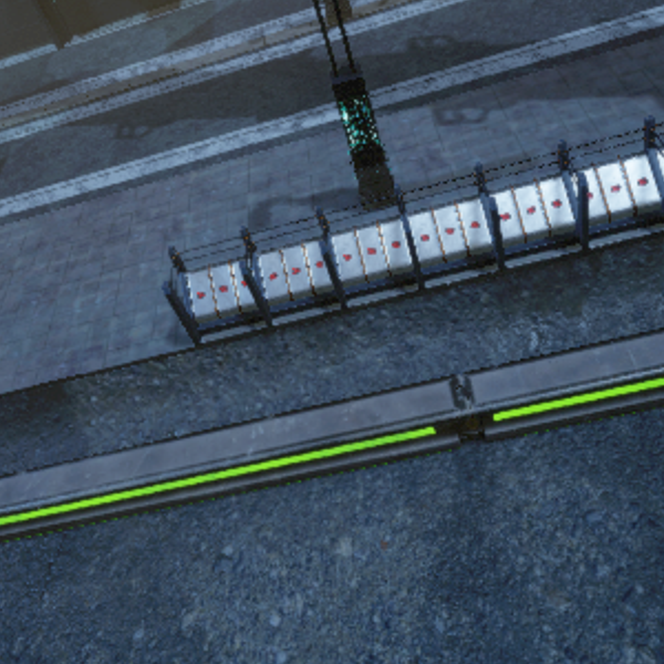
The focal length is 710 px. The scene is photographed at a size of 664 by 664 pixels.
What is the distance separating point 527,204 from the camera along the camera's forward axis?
10.5m

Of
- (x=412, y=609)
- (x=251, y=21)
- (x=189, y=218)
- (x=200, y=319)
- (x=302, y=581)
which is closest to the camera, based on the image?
(x=412, y=609)

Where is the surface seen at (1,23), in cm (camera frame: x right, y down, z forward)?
(-1044, -976, 2128)

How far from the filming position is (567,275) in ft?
34.6

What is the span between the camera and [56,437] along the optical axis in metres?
11.7

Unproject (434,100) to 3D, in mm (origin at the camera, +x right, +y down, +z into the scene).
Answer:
(2019, -4631, 13908)

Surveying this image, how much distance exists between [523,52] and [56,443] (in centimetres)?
1159

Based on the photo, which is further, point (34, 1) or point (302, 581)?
point (34, 1)

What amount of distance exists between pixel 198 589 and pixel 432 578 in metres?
3.16

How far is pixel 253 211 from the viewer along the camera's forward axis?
43.0ft

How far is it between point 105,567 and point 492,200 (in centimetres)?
756

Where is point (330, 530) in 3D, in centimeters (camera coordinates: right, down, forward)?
(-4, 265, 979)

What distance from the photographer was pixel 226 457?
10.1m

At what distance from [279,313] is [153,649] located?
4.94 m

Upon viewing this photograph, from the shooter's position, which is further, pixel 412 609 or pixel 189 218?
pixel 189 218

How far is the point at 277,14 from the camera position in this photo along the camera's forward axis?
18.6 m

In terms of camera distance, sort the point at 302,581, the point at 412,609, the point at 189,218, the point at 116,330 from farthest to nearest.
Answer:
the point at 189,218 > the point at 116,330 > the point at 302,581 > the point at 412,609

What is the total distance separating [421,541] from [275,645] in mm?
2230

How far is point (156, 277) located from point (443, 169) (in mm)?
5476

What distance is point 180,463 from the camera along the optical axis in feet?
33.6

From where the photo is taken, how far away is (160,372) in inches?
449

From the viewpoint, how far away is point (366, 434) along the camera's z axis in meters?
9.77

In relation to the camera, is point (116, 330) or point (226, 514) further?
point (116, 330)
